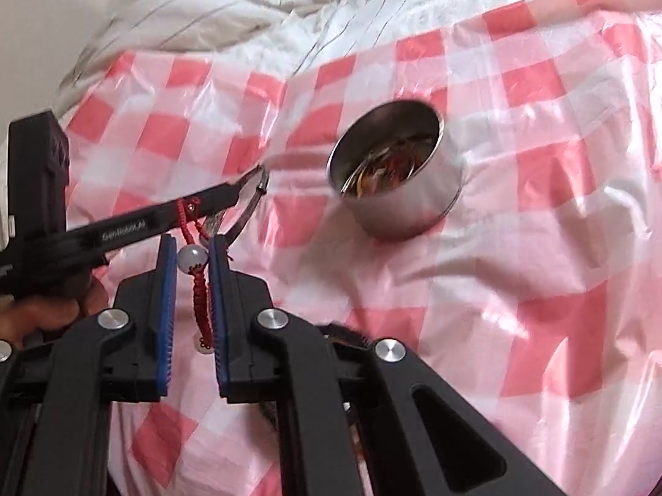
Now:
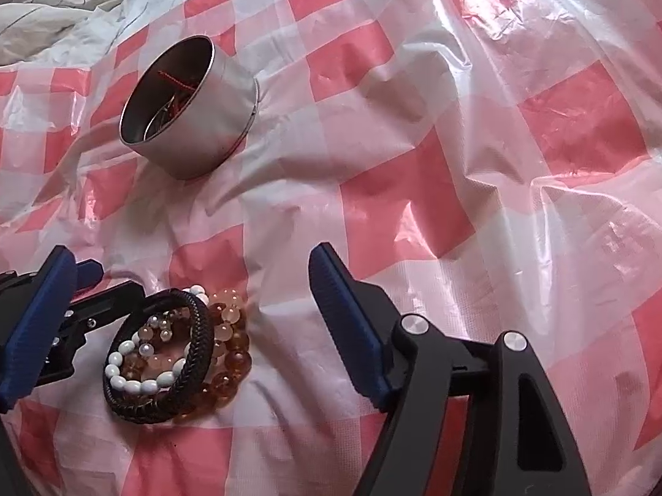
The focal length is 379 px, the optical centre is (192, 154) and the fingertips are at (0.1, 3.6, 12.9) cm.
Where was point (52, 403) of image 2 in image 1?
[192, 416]
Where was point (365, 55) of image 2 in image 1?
[569, 178]
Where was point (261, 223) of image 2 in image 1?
[443, 313]
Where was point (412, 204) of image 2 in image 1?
[567, 343]
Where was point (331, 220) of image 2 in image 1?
[503, 333]
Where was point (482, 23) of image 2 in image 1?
out of view
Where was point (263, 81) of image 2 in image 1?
[471, 165]
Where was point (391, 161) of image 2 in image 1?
[564, 297]
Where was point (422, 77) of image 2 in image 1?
[612, 227]
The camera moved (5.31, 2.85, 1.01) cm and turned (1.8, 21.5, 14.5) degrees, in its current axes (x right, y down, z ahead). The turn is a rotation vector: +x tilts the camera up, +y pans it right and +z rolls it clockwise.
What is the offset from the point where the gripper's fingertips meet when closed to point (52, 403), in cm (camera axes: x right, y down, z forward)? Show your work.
In image 1: (192, 416)
Lens distortion: too large to triangulate
Estimated depth ≈ 17.8 cm
Right of the camera ≈ -8.4 cm
Down from the camera ≈ 14.9 cm
From the fingertips = (right, down, depth) − fingertips = (-8.4, 14.9, 17.8) − (0.1, 3.6, 12.9) = (-8.5, 11.3, 4.9) cm
Would closing now pinch that exact spot? no
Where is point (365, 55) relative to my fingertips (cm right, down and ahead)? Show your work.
In image 1: (569, 178)
Lens distortion: too large to triangulate
Estimated depth ≈ 19.4 cm
Right of the camera ≈ 9.8 cm
Down from the camera ≈ -5.7 cm
From the fingertips = (right, down, depth) − fingertips = (9.8, -5.7, 19.4) − (0.1, 3.6, 12.9) = (9.7, -9.3, 6.5) cm
Would closing now pinch that exact spot? no
